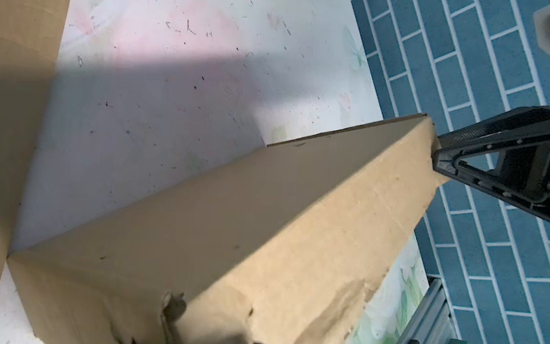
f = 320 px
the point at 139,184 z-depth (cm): 25
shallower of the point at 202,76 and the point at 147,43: point at 147,43
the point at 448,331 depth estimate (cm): 77
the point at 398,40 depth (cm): 76
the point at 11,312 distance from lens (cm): 16
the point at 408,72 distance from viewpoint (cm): 76
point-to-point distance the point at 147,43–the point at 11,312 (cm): 23
